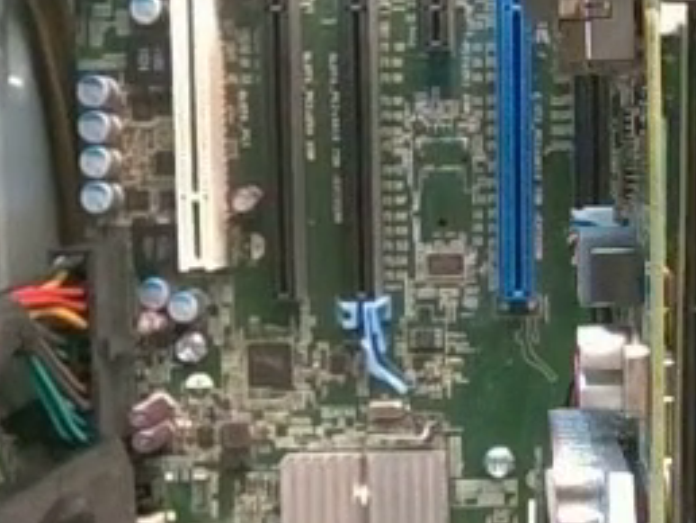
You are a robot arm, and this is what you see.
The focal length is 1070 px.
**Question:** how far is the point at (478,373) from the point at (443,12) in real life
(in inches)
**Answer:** It's about 3.8 inches.

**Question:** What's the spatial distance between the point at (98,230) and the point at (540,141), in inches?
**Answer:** 4.7 inches

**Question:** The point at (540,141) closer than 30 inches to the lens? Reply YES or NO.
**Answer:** YES

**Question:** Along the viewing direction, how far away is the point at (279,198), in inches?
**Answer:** Maybe 11.3 inches.

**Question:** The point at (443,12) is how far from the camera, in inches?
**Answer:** It's roughly 10.7 inches from the lens.

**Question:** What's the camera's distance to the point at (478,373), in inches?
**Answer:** Depth: 11.3 inches.

